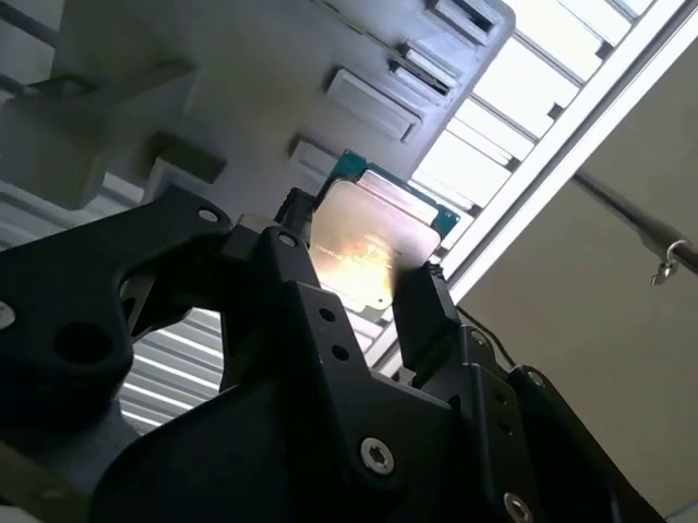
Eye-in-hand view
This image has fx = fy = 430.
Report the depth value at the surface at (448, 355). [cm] 11.7cm
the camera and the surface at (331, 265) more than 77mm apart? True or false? True
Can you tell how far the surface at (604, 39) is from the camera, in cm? 25.0cm
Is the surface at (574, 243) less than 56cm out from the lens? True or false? False
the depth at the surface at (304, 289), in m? 0.089m
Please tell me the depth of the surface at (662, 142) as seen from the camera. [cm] 111.4cm
